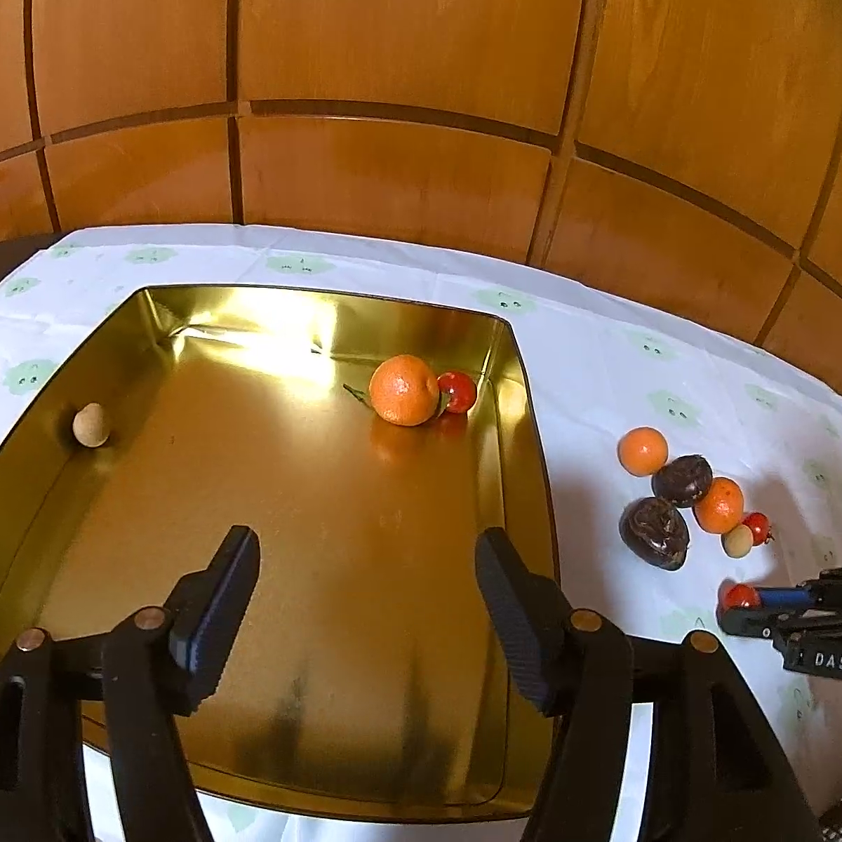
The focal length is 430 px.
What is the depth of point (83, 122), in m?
0.42
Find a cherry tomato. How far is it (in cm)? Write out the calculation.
Location: (457, 384)
Edge pixels: (453, 371), (465, 412)
Size in the image = sqrt((465 - 453)^2 + (412 - 371)^2) = 43 px
True size ≈ 2.7 cm
Depth = focal length * true size / size in the image = 430 * 2.7 / 43 = 27.0 cm
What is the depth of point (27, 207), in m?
0.53
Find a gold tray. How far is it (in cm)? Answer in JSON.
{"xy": [367, 697], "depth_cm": 16.1}
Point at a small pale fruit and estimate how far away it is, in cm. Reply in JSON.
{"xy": [90, 425], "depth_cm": 22.8}
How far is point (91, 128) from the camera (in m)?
0.43
